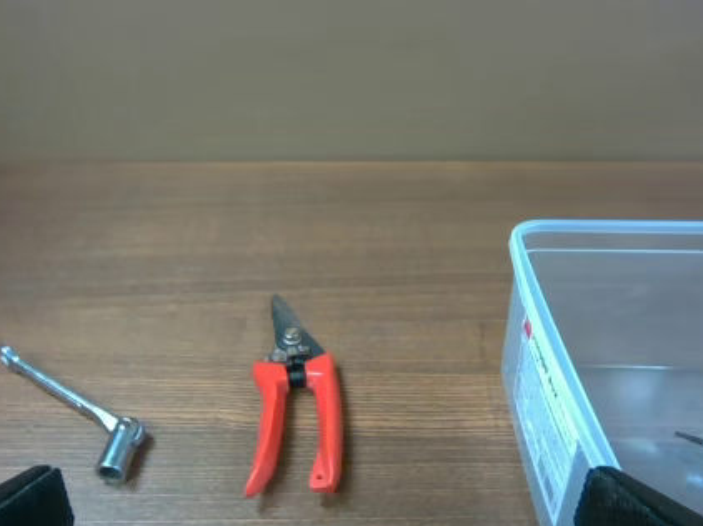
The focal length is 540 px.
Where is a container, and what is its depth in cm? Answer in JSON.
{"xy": [683, 322], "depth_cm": 31.2}
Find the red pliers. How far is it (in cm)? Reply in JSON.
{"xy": [299, 367], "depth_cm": 33.9}
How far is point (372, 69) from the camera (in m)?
0.56
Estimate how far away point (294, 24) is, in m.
0.54
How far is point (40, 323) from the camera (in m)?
0.40
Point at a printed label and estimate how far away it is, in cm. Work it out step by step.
Location: (543, 398)
Opposite edges: (523, 322), (566, 487)
Apparent span = sqrt((566 - 523)**2 + (487 - 322)**2) = 171 px
True span ~ 7.4 cm
Depth = focal length * true span / apparent span = 540 * 7.4 / 171 = 23.4 cm
